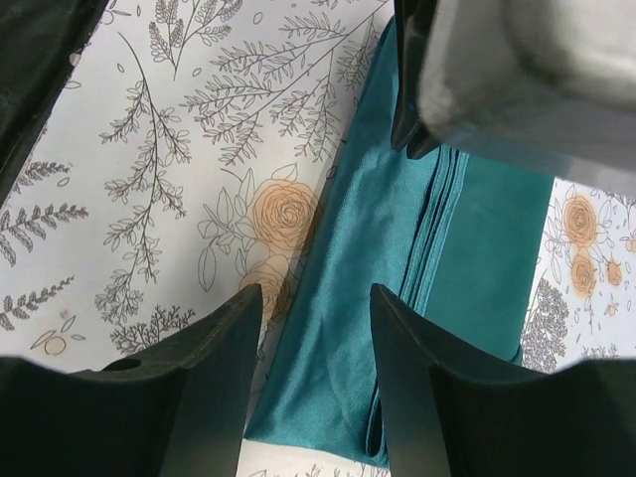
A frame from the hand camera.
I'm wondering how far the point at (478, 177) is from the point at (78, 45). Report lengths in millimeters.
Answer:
It comes to 226 millimeters.
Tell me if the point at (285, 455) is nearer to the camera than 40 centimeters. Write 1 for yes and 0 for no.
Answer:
1
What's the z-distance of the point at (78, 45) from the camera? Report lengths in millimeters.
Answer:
I'd say 171 millimeters.
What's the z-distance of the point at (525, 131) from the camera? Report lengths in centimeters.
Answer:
4.4 centimeters or so.
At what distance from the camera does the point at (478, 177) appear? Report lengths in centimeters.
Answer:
That's 24.6 centimeters.
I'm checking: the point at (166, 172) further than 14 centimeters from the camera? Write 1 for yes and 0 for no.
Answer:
1
